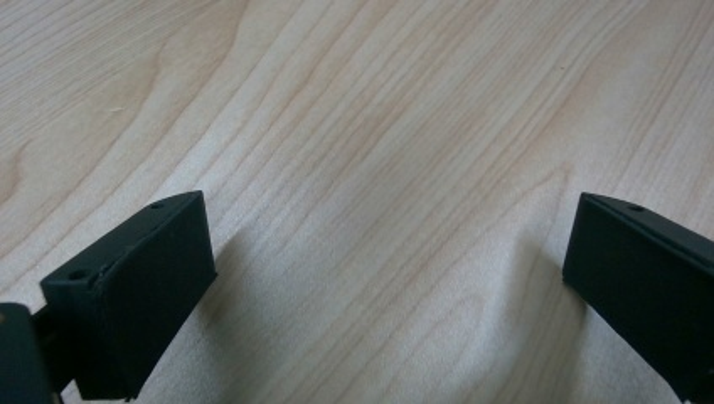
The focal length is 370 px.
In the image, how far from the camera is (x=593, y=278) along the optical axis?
0.078m

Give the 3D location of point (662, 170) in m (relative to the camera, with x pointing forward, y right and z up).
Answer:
(0.109, 0.092, 0.009)

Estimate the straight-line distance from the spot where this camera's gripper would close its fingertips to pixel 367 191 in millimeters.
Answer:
15

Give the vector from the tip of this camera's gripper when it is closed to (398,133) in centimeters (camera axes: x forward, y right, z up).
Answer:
(0.1, 0.3, 2.9)

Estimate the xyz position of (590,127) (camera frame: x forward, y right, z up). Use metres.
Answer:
(0.115, 0.074, 0.024)

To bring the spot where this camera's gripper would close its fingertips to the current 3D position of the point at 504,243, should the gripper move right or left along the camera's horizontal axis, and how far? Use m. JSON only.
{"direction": "right", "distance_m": 0.031}

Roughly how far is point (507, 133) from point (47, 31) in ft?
0.544

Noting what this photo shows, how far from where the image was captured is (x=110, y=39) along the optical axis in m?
0.131

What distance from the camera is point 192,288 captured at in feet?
0.250

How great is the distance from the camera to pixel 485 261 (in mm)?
98

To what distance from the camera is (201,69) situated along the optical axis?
125 mm

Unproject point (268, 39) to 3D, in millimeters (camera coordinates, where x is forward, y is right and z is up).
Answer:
(130, -32, 58)

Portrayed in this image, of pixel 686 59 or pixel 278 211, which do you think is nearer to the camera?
pixel 278 211

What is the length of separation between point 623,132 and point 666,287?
71 millimetres

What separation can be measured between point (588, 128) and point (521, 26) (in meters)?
0.047

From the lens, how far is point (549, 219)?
0.102 meters

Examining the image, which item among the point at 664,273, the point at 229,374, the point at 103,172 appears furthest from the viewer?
the point at 103,172

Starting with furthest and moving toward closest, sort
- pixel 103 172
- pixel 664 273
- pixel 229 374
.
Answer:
pixel 103 172 → pixel 229 374 → pixel 664 273

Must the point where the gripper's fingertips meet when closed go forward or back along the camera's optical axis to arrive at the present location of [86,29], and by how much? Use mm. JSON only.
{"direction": "forward", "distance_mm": 19}

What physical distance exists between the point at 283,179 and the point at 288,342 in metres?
0.045

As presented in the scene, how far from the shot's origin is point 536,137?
0.114m

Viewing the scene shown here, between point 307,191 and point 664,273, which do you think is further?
point 307,191

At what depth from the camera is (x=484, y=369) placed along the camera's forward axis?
0.285ft

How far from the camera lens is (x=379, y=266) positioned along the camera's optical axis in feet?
0.318

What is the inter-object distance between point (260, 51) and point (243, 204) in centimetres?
5.9
